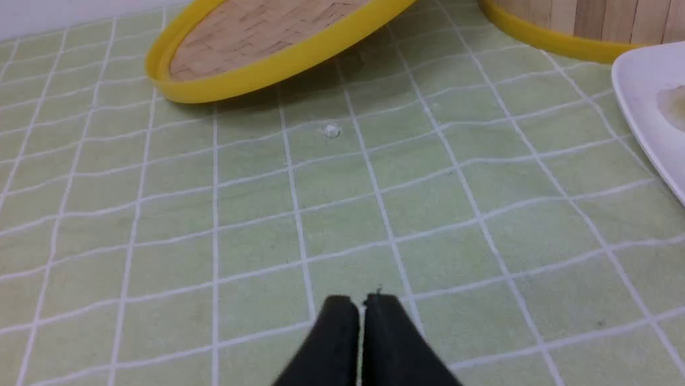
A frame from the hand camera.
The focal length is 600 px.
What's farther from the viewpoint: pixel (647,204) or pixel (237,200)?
Pixel (237,200).
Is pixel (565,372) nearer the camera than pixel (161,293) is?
Yes.
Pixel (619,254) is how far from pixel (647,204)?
38 millimetres.
